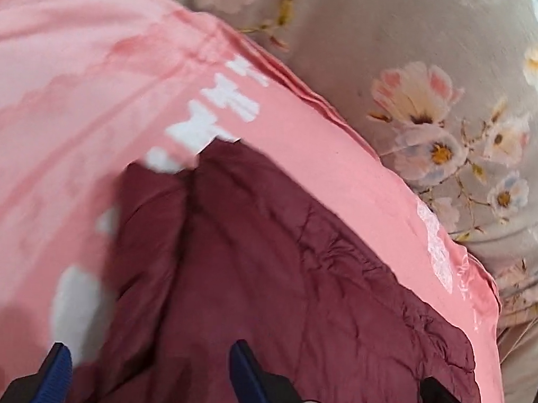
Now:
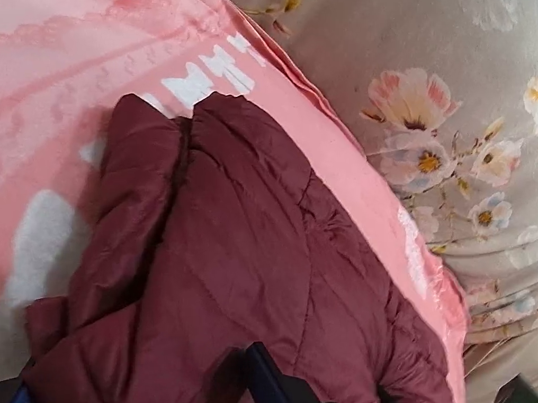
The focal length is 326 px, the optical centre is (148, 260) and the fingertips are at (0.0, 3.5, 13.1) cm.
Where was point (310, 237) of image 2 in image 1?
[308, 274]
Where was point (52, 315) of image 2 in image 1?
[88, 379]
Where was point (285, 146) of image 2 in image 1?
[283, 186]
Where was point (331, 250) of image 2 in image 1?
[332, 279]
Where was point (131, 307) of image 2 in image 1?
[148, 374]
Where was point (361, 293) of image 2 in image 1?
[368, 310]
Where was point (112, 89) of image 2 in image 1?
[121, 149]
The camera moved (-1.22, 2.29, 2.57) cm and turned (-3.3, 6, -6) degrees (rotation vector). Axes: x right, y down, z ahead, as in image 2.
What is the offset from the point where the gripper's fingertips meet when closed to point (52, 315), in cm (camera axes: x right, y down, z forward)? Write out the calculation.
In image 1: (88, 379)
Lens distortion: too large to triangulate
Estimated depth ≈ 11.7 cm
Right of the camera ≈ -3.6 cm
Down from the camera ≈ 2.1 cm
Offset = (right, down, depth) - fingertips = (-3.6, 2.1, 11.7) - (0.0, 3.5, 13.1) = (-3.6, -1.4, -1.4) cm
Between the fingers? maybe
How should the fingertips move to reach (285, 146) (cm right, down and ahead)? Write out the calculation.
In image 1: (283, 186)
Lens distortion: too large to triangulate
Estimated depth ≈ 21.6 cm
Right of the camera ≈ 10.2 cm
Down from the camera ≈ -8.5 cm
Offset = (right, down, depth) - fingertips = (10.2, -8.5, 21.6) - (0.0, 3.5, 13.1) = (10.2, -12.0, 8.5) cm
Between the fingers? no
